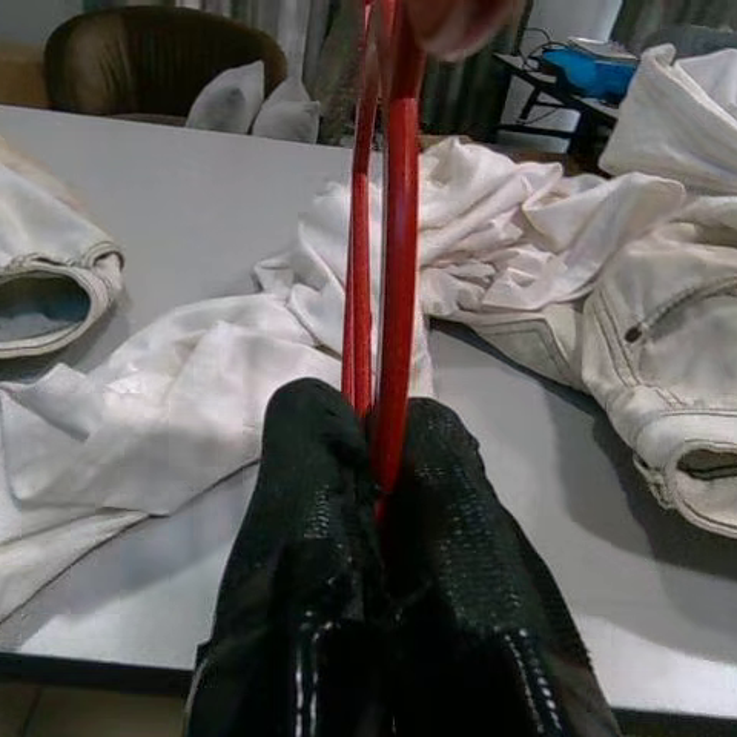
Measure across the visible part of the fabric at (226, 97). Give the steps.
Real span ≈ 16.0 cm
Opposite edges: (197, 97), (263, 97)
Span in pixels = 263 - 197 = 66 px
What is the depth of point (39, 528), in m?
0.215
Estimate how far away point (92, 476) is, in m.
0.217
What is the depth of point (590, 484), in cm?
29.4
